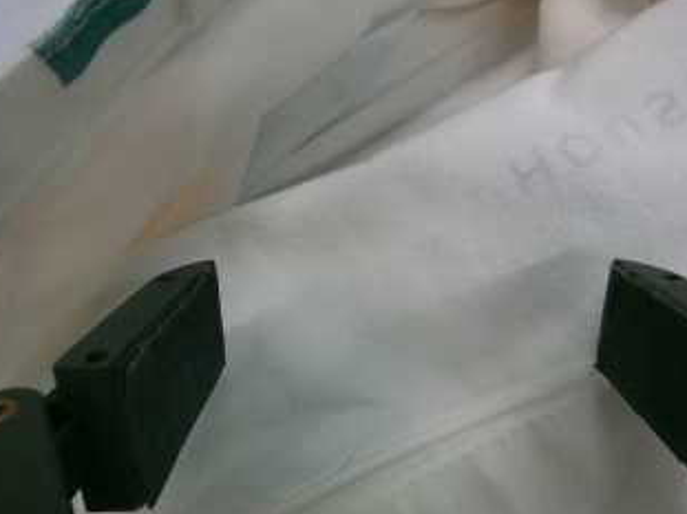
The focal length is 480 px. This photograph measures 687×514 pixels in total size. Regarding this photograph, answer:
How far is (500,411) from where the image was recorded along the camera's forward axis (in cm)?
11.2

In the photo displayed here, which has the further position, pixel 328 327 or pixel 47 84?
pixel 328 327

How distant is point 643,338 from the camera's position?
0.256 feet

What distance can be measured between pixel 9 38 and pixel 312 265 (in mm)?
193

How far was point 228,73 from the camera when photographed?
141mm

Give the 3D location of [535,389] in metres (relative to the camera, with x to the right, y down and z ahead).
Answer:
(0.045, 0.031, 0.111)

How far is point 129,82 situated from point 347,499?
10.4cm

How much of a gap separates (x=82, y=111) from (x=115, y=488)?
0.07m

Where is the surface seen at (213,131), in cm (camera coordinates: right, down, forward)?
(-3.9, -3.8, 14.6)

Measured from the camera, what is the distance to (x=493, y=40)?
218mm

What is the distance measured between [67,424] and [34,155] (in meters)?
0.05

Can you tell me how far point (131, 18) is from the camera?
87mm

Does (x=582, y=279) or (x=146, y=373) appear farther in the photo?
(x=582, y=279)

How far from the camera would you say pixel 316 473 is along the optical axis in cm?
11.0

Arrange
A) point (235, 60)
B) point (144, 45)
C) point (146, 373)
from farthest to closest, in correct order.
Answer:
point (235, 60)
point (144, 45)
point (146, 373)

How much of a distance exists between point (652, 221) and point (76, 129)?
12.4 centimetres

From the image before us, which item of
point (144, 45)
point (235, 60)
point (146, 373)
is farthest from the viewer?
point (235, 60)

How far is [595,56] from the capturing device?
0.383ft

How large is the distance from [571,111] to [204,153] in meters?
0.10

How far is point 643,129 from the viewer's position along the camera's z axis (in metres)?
0.11

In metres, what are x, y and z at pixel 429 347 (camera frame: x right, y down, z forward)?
(0.021, 0.022, 0.115)

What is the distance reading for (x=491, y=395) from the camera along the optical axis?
0.11 meters

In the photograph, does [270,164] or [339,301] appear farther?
[270,164]
